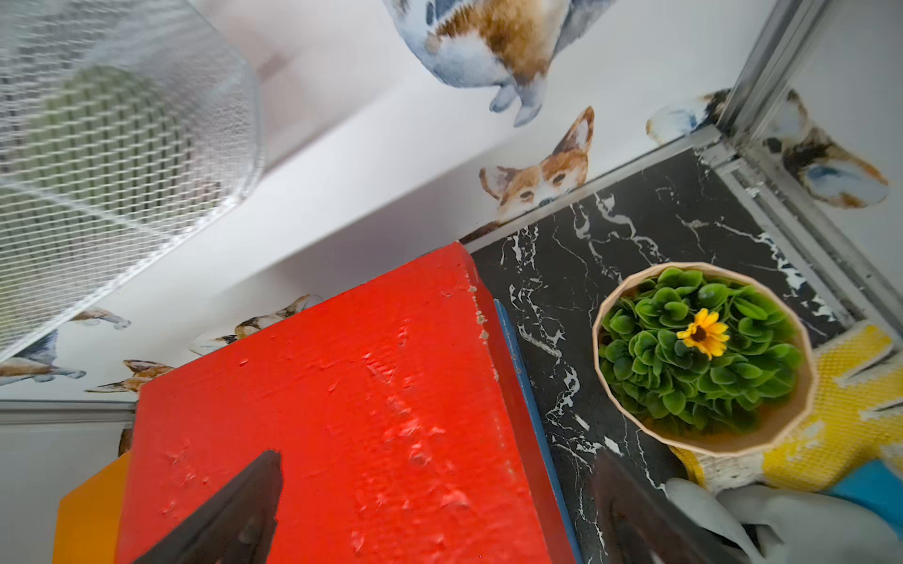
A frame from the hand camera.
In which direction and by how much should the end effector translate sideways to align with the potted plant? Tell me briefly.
From here, 19.4 cm to the right.

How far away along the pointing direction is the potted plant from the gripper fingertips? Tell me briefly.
Still 13.0 cm.

